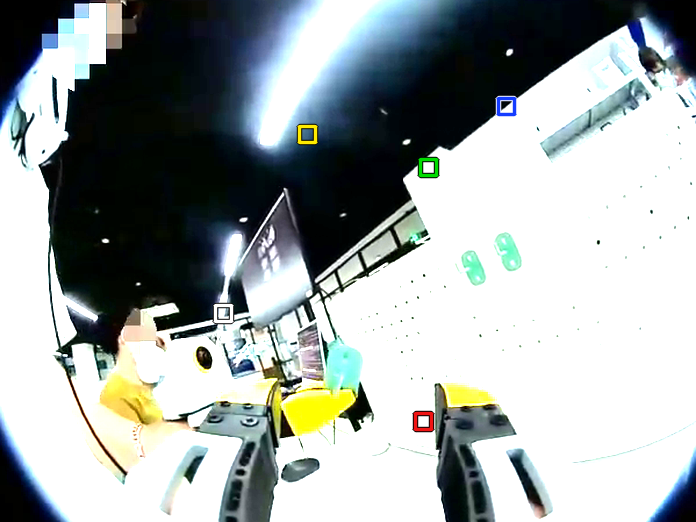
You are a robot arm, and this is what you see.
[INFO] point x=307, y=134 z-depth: 2.14 m
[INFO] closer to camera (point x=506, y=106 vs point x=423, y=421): point x=423, y=421
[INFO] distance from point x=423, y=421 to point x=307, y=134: 2.40 m
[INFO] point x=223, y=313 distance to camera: 5.17 m
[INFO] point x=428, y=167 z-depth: 2.81 m
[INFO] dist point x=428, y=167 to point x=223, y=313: 5.16 m
